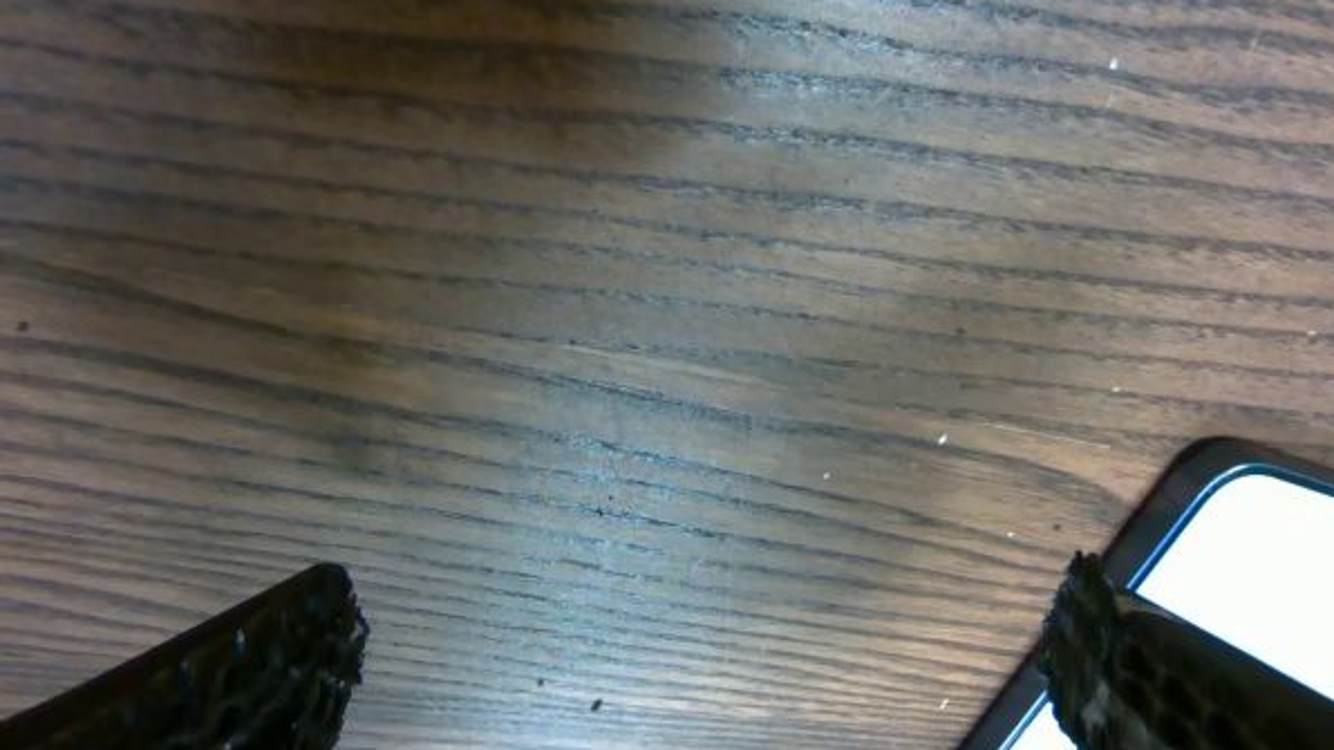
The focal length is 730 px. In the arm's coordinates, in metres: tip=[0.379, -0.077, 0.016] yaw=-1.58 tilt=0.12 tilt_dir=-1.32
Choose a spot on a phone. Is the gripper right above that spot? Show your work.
Phone: pixel (1265, 547)
Going straight down, the gripper lands at: (695, 502)
Gap right in the image ~ 0.098 m
Gap up in the image ~ -0.011 m
Image right, in the arm's axes = (cos(yaw), sin(yaw)) = (cos(-1.58), sin(-1.58)) = (-0.009, -1.000)
Image up, in the arm's axes = (-sin(yaw), cos(yaw)) = (1.000, -0.009)
Move = gap right * image right + gap up * image up = 0.098 * (-0.009, -1.000) + (-0.011) * (1.000, -0.009) = (-0.012, -0.098) m
Goal = tip + move = (0.379, -0.077) + (-0.012, -0.098) = (0.367, -0.175) m
Distance to move = sqrt((-0.012)**2 + (-0.098)**2) = 0.099 m
Lined up (within 0.02 m)? 0.099 >= 0.02, so no
